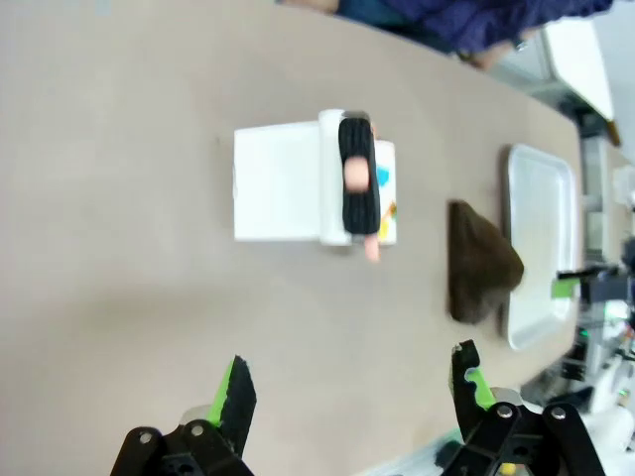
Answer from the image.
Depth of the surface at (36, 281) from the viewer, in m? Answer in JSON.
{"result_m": 0.239}

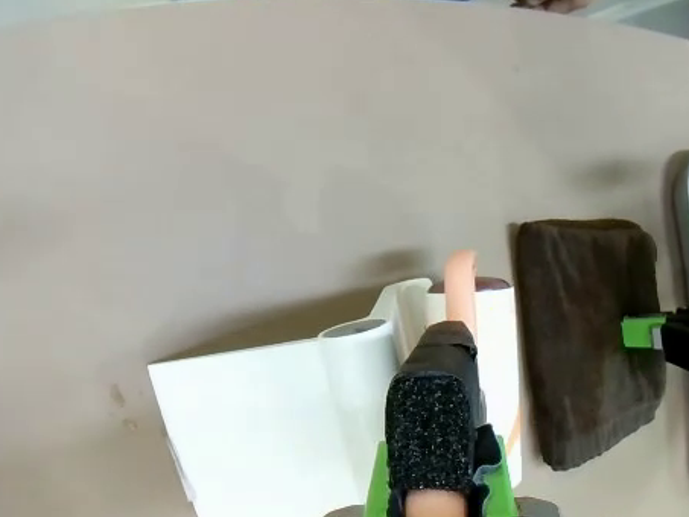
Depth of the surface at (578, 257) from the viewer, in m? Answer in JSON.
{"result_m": 0.345}

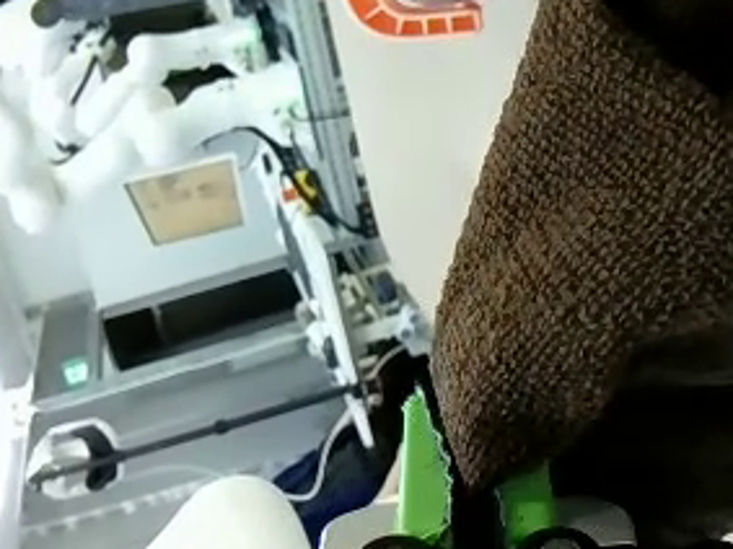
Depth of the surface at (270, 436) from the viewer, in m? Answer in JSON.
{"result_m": 4.661}

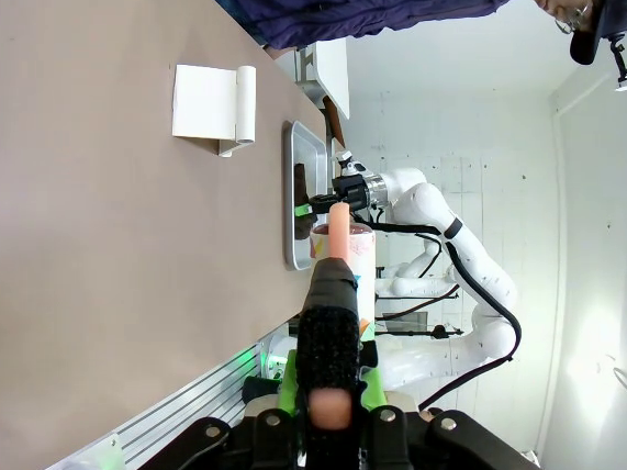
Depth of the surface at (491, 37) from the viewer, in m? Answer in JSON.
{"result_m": 2.562}

